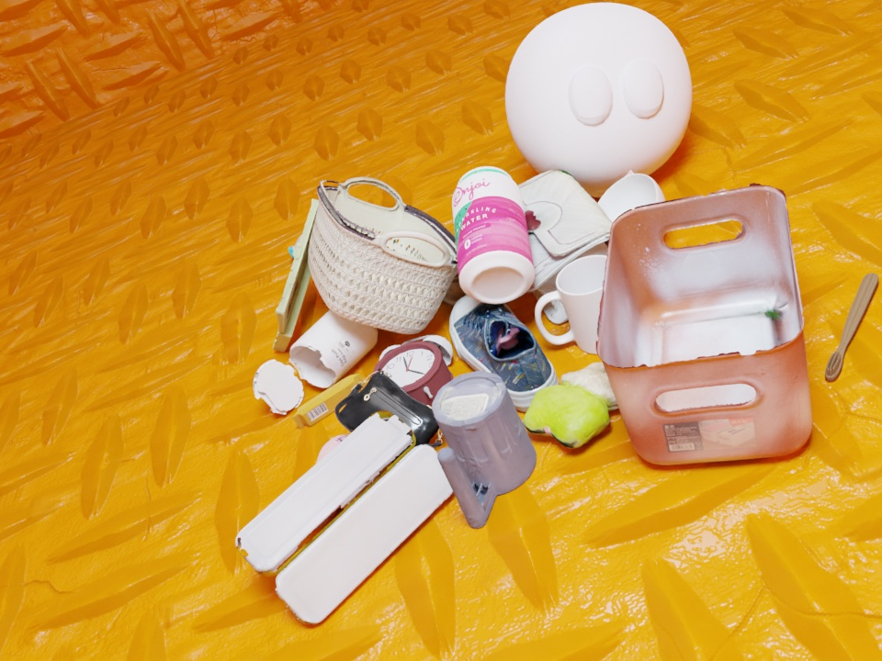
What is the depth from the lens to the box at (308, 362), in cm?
109.1
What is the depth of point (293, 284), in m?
1.175
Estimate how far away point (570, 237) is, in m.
1.040
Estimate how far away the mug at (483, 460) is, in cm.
85.4
